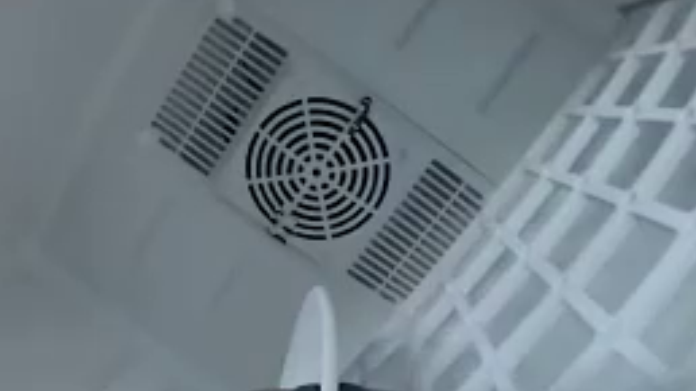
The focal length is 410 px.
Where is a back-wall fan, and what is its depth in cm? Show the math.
Location: (316, 171)
Edge pixels: (244, 169), (389, 169)
Span in the image = 389 - 244 = 145 px
Actual span ≈ 8.3 cm
Distance from the camera = focal length · actual span / span in the image = 410 · 8.3 / 145 = 23.5 cm
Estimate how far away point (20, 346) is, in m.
0.192
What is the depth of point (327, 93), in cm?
22.0
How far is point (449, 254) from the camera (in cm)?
21.9
